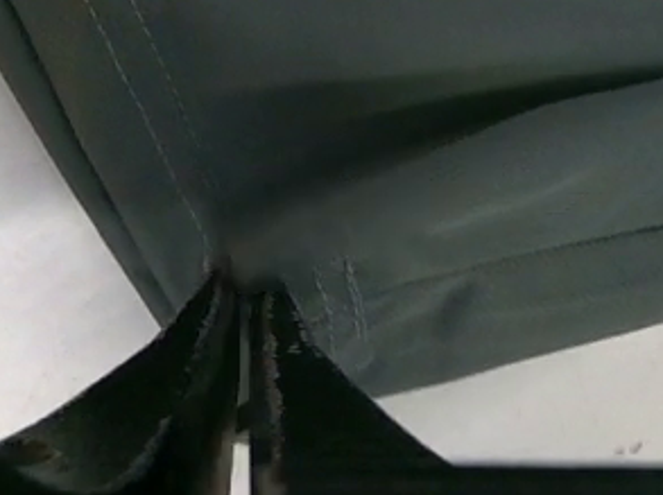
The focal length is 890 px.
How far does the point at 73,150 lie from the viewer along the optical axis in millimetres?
156

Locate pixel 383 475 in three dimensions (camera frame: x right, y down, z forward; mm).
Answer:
(2, 9, 34)

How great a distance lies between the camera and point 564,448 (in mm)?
250

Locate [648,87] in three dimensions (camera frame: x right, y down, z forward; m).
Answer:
(0.066, -0.034, 0.188)

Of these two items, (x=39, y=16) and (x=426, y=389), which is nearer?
(x=39, y=16)

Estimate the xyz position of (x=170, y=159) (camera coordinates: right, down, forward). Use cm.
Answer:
(-3.0, -1.7, 16.3)

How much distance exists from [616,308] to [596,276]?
12mm

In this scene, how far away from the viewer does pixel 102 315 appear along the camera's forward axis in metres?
0.18

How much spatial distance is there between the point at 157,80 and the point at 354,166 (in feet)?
0.14

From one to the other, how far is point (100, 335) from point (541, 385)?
11.4 cm

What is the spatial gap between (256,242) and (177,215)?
1.8 centimetres

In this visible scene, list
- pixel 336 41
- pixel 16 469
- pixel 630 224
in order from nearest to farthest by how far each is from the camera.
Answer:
pixel 16 469, pixel 336 41, pixel 630 224

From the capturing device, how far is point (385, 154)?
0.585 ft

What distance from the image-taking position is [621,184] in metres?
0.19

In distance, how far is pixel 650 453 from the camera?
0.26 m

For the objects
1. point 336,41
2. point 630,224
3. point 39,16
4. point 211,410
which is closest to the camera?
point 211,410

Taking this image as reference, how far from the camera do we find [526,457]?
246 mm

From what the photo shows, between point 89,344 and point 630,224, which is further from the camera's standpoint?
point 630,224

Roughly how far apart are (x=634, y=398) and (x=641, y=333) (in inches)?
0.94

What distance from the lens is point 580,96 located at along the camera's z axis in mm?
185

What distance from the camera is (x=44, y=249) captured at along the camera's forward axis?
16.6 cm
